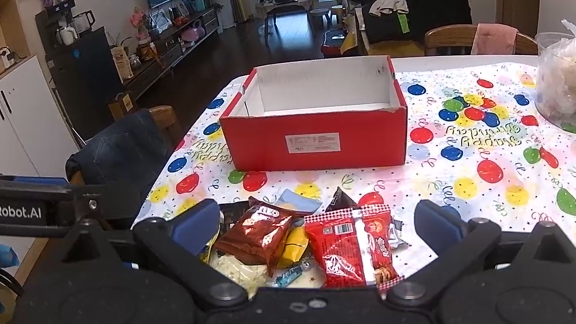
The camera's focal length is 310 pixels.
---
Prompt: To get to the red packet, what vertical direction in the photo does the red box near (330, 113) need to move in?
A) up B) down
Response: B

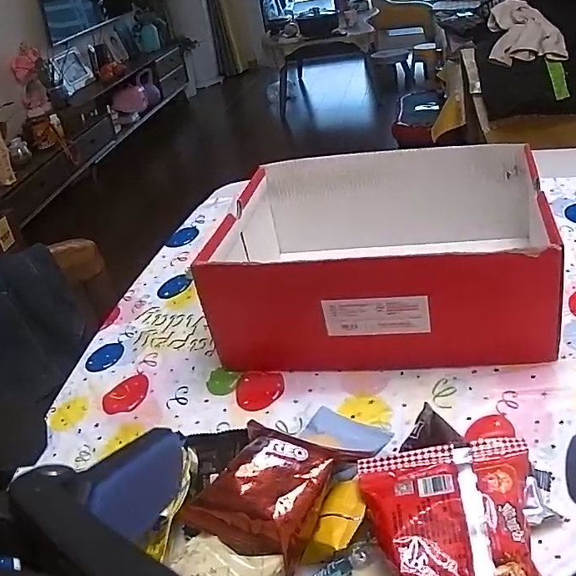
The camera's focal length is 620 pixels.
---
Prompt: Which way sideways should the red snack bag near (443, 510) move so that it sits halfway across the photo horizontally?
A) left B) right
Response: A

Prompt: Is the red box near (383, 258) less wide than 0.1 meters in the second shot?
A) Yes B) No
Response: B

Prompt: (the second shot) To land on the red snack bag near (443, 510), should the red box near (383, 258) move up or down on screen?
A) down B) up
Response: A

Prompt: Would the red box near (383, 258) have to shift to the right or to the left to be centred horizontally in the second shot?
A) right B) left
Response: B

